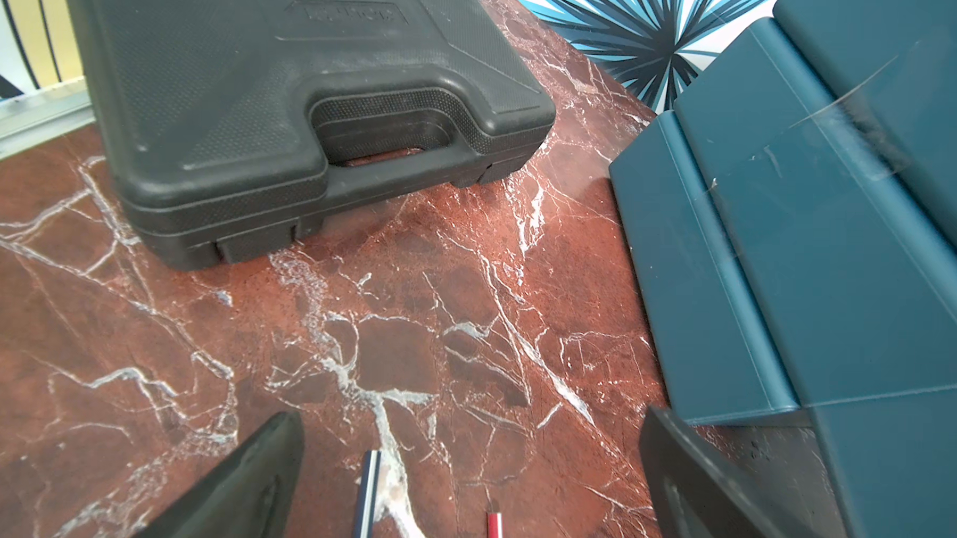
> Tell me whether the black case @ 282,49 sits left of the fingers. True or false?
true
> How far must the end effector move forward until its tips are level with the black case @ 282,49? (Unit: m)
0.129 meters
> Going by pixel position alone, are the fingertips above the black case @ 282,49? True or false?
false
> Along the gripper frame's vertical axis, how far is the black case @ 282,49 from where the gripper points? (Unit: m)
0.080 meters up
